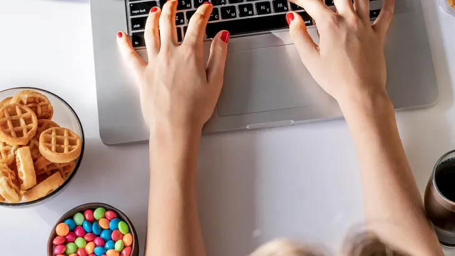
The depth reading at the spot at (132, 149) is 0.713 m.
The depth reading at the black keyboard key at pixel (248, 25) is 0.727 m.
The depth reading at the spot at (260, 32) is 0.726 m.
